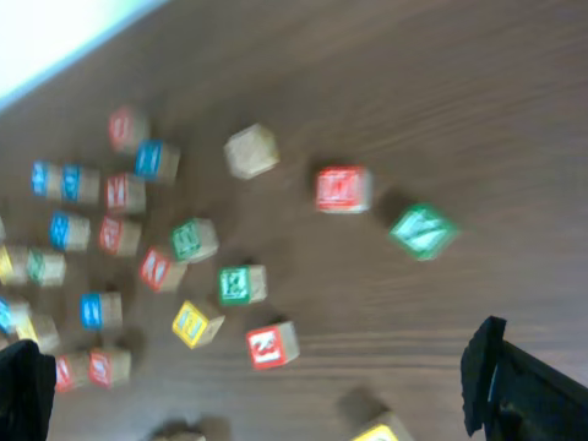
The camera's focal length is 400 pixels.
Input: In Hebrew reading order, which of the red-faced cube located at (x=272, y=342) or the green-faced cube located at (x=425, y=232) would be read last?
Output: the red-faced cube
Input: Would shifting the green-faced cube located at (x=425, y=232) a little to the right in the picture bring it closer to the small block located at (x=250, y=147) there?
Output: no
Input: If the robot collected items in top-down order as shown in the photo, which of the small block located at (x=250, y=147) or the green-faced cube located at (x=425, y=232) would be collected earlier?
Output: the small block
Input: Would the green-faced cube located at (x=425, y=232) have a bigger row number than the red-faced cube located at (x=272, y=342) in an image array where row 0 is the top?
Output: no
